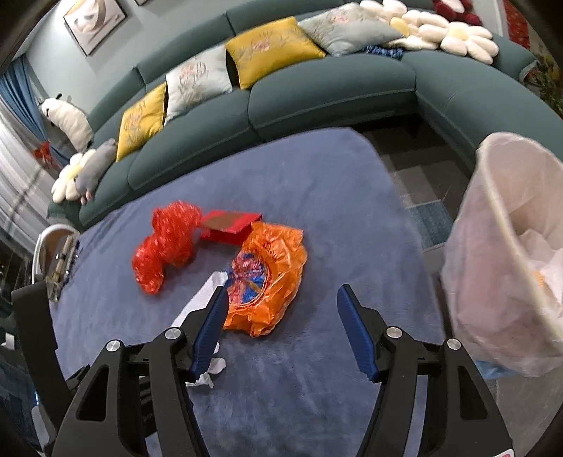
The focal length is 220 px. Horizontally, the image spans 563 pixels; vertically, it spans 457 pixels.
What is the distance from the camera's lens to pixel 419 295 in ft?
0.559

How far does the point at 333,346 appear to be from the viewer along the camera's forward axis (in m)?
0.175

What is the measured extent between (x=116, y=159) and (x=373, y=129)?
1594 millimetres

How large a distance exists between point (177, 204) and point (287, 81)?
74.9cm

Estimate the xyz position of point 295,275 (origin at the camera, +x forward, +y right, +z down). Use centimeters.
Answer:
(20.2, 1.1, 3.7)

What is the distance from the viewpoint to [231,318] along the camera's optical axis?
0.200m

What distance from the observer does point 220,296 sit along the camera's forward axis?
0.106m

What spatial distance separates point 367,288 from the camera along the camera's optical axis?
0.634 ft

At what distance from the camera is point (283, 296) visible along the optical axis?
0.197 metres

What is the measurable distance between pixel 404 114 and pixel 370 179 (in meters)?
0.756

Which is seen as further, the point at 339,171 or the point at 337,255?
the point at 339,171

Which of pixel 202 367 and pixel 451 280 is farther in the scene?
pixel 451 280

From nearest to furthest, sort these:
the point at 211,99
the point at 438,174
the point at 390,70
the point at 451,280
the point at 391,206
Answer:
the point at 451,280 < the point at 391,206 < the point at 390,70 < the point at 438,174 < the point at 211,99

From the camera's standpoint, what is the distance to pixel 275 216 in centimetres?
28.4

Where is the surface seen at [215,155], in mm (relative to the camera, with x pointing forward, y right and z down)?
(831, -281, -333)

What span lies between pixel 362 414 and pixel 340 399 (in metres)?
0.026

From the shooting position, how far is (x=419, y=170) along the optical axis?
75.7 cm
